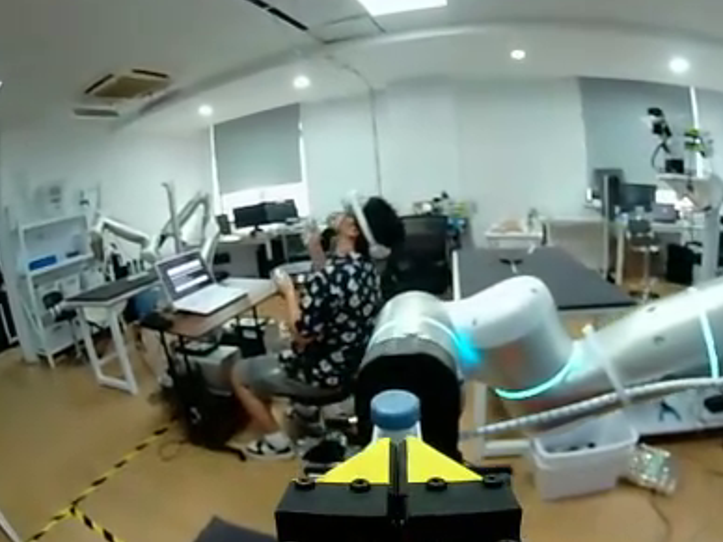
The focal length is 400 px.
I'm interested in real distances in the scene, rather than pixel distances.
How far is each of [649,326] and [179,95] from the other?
4.589 meters

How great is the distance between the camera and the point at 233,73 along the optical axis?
3.524 m

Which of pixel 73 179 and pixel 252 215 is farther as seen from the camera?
pixel 252 215

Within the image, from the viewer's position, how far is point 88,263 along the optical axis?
150.34 inches

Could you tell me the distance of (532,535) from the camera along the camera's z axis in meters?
1.108

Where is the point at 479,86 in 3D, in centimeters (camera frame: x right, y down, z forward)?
(140.4, -229.3, 433.6)

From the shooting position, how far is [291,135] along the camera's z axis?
5315mm

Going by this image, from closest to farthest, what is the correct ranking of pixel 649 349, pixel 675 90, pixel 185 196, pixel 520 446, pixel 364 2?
pixel 649 349, pixel 520 446, pixel 364 2, pixel 675 90, pixel 185 196

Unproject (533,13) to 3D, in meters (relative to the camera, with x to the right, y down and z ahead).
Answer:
(1.355, -2.160, 2.533)

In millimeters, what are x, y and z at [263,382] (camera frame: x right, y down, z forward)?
(-452, 503, 1717)

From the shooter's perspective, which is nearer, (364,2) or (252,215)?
(364,2)

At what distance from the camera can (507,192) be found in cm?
454.0

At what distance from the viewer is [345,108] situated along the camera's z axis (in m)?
4.969

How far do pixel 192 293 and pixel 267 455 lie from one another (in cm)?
91.7

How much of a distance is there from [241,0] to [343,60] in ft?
5.144

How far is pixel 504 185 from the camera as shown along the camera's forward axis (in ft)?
14.868

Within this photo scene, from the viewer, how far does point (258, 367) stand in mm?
1765

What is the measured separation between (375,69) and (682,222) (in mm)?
4025

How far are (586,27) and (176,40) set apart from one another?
130.69 inches

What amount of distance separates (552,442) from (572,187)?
381.7 cm

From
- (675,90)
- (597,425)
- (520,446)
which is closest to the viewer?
(597,425)

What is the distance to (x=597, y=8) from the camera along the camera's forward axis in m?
2.180
